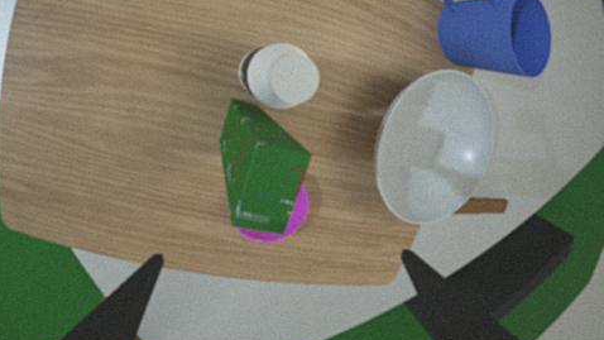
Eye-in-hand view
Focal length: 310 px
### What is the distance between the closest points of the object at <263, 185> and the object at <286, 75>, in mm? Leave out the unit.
8

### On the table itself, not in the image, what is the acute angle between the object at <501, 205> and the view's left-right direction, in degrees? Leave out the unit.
12

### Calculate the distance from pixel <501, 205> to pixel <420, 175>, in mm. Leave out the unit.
209

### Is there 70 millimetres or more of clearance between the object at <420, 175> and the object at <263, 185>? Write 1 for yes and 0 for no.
1

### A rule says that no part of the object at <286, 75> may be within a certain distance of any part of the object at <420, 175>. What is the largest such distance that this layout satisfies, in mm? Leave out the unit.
84

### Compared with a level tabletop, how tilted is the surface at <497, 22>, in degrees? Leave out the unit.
89

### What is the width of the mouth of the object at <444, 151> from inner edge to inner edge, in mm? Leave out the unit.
164

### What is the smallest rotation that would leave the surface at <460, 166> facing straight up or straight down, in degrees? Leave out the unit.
51

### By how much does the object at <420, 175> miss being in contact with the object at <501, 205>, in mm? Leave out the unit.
52

